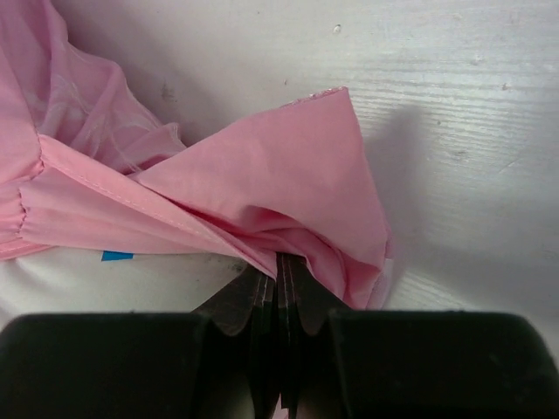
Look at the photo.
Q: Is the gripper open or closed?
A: Closed on the item it holds
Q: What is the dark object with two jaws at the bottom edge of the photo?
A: A gripper
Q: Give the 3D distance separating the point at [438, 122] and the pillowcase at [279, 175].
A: ~7.2 centimeters.
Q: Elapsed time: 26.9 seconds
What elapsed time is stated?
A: 26.9 seconds
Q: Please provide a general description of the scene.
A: A dark gripper is positioned over a pale, lightly marked surface and is holding a piece of pink fabric. The fabric is folded and bunched, with visible seams and a sheer portion toward the upper left. A white item with a small blue mark lies beneath part of the fabric.
